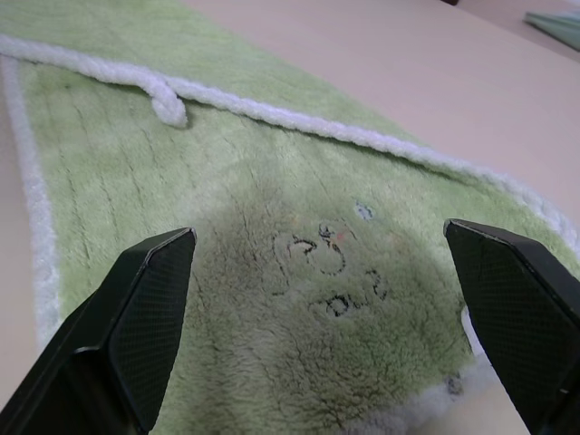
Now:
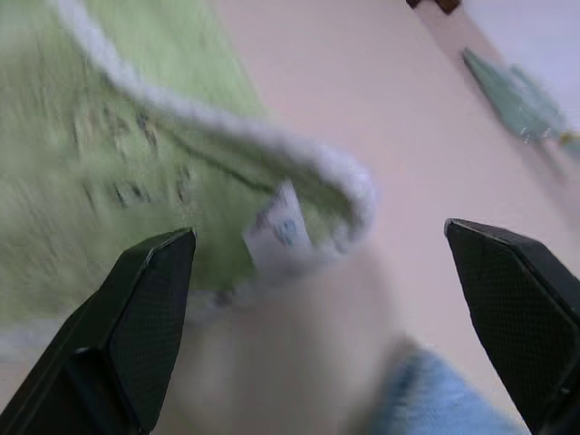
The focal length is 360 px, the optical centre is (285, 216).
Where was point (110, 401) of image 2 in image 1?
on the gripper
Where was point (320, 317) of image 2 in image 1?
hidden
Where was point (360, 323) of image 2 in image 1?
hidden
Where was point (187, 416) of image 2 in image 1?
out of view
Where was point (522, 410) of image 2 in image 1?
on the gripper
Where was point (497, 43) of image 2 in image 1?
out of view
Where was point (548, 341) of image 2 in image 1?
on the gripper
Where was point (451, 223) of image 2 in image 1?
on the gripper
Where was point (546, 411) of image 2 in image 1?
on the gripper
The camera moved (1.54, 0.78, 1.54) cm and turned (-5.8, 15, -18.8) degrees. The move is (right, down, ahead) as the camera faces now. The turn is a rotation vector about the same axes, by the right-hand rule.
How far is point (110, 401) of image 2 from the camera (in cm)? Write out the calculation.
Same point in image 1: it moves with the camera, so can't triangulate
Estimated depth ≈ 6.0 cm
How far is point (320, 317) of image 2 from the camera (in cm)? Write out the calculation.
Same point in image 1: hidden, so can't triangulate
Estimated depth ≈ 13.7 cm
